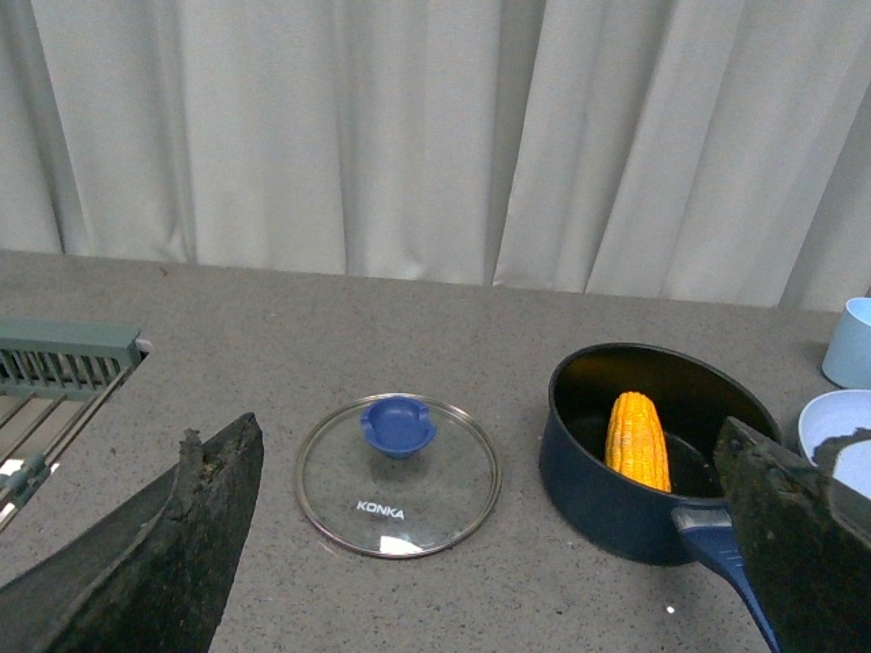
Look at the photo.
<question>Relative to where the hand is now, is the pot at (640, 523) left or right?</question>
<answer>right</answer>
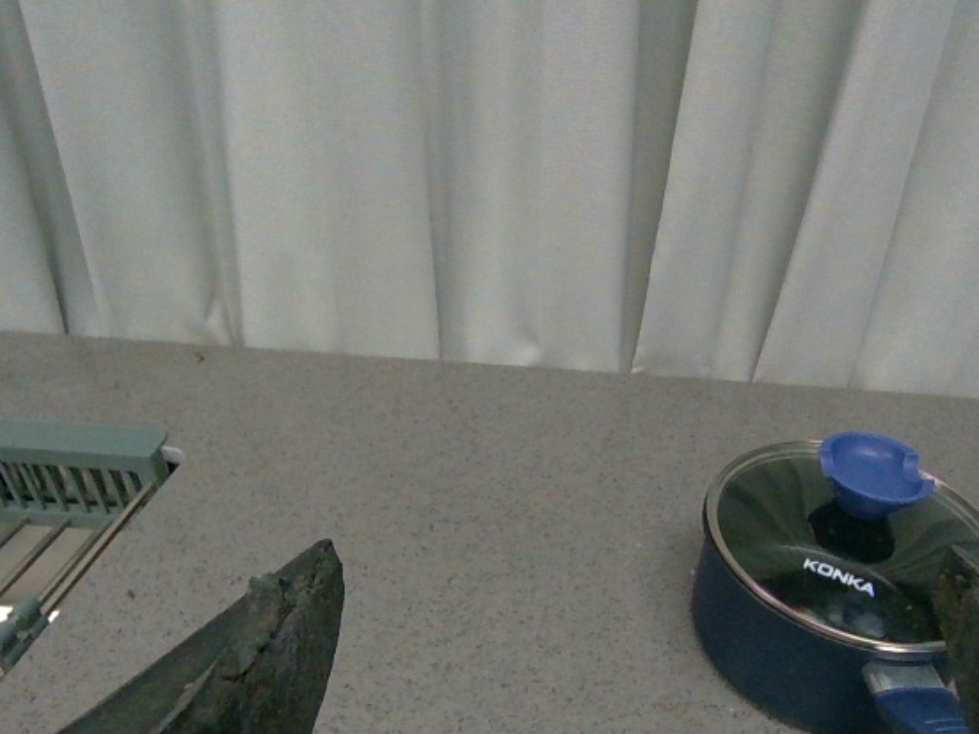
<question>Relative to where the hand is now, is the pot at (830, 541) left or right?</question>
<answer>right</answer>
